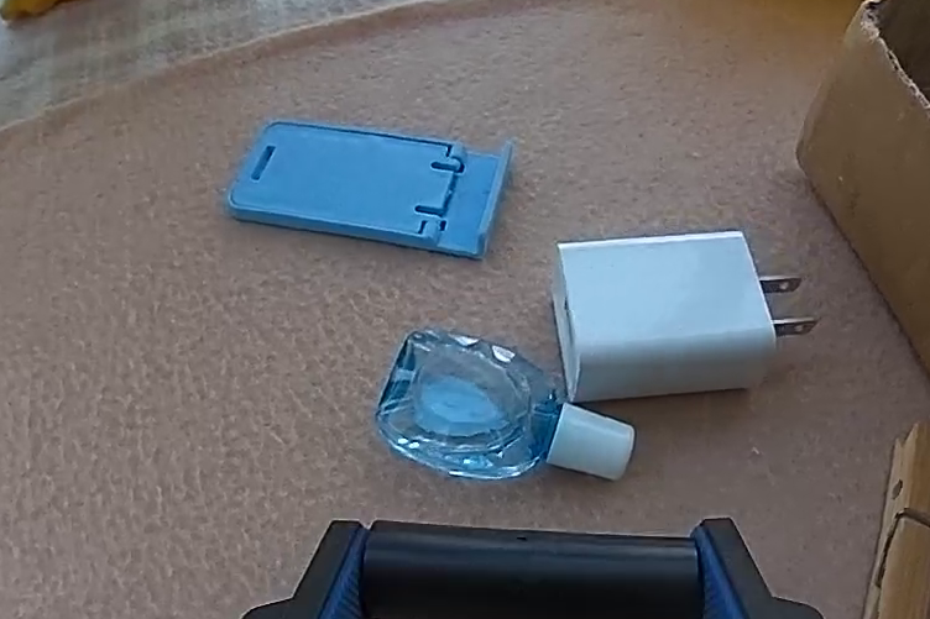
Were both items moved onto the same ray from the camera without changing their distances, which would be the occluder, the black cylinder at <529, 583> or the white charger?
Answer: the black cylinder
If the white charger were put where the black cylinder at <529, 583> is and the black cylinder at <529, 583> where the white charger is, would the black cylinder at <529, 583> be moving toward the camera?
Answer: no
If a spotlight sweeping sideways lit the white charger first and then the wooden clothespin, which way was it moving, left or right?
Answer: right
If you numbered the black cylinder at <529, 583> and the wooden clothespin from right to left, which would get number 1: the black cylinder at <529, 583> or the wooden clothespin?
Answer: the wooden clothespin
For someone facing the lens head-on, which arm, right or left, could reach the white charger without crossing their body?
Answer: left
